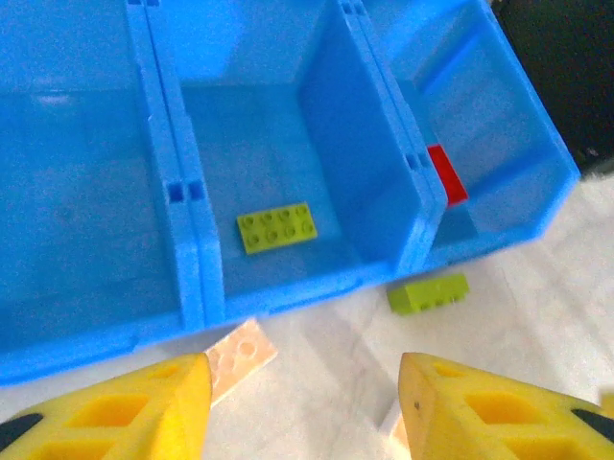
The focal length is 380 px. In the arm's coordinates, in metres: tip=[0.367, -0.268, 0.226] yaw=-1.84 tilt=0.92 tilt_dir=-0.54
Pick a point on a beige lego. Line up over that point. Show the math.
Beige lego: pixel (235, 356)
Where the gripper would land: (212, 390)
Error right in the picture ~ 0.012 m
Error up in the picture ~ 0.022 m
Picture right, in the arm's axes = (cos(yaw), sin(yaw)) = (cos(-1.84), sin(-1.84)) = (-0.266, -0.964)
Picture up, in the arm's axes = (-sin(yaw), cos(yaw)) = (0.964, -0.266)
Move = error right * picture right + error up * picture up = 0.012 * (-0.266, -0.964) + 0.022 * (0.964, -0.266) = (0.018, -0.017) m
Goal = tip + move = (0.367, -0.268) + (0.018, -0.017) = (0.385, -0.285) m
Length of the move = sqrt(0.018**2 + (-0.017)**2) = 0.025 m
Lined up before the move (within 0.02 m)? 0.025 >= 0.02, so no
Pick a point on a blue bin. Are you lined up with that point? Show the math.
Blue bin: pixel (192, 249)
Where the gripper would land: (212, 390)
Error right in the picture ~ -0.028 m
Error up in the picture ~ 0.064 m
Picture right, in the arm's axes = (cos(yaw), sin(yaw)) = (cos(-1.84), sin(-1.84)) = (-0.266, -0.964)
Picture up, in the arm's axes = (-sin(yaw), cos(yaw)) = (0.964, -0.266)
Move = error right * picture right + error up * picture up = -0.028 * (-0.266, -0.964) + 0.064 * (0.964, -0.266) = (0.069, 0.010) m
Goal = tip + move = (0.367, -0.268) + (0.069, 0.010) = (0.436, -0.258) m
Length of the move = sqrt(0.069**2 + 0.010**2) = 0.070 m
Lined up (within 0.02 m)? 0.070 >= 0.02, so no
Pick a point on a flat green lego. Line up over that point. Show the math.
Flat green lego: pixel (278, 227)
Where the gripper would land: (212, 390)
Error right in the picture ~ 0.043 m
Error up in the picture ~ 0.127 m
Picture right, in the arm's axes = (cos(yaw), sin(yaw)) = (cos(-1.84), sin(-1.84)) = (-0.266, -0.964)
Picture up, in the arm's axes = (-sin(yaw), cos(yaw)) = (0.964, -0.266)
Move = error right * picture right + error up * picture up = 0.043 * (-0.266, -0.964) + 0.127 * (0.964, -0.266) = (0.111, -0.075) m
Goal = tip + move = (0.367, -0.268) + (0.111, -0.075) = (0.478, -0.343) m
Length of the move = sqrt(0.111**2 + (-0.075)**2) = 0.134 m
Lined up before the move (within 0.02 m)? 0.134 >= 0.02, so no
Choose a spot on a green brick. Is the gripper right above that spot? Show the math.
Green brick: pixel (428, 292)
Where the gripper would land: (212, 390)
Error right in the picture ~ 0.168 m
Error up in the picture ~ 0.075 m
Picture right, in the arm's axes = (cos(yaw), sin(yaw)) = (cos(-1.84), sin(-1.84)) = (-0.266, -0.964)
Picture up, in the arm's axes = (-sin(yaw), cos(yaw)) = (0.964, -0.266)
Move = error right * picture right + error up * picture up = 0.168 * (-0.266, -0.964) + 0.075 * (0.964, -0.266) = (0.028, -0.182) m
Goal = tip + move = (0.367, -0.268) + (0.028, -0.182) = (0.395, -0.450) m
Length of the move = sqrt(0.028**2 + (-0.182)**2) = 0.184 m
Lined up (within 0.02 m)? 0.184 >= 0.02, so no
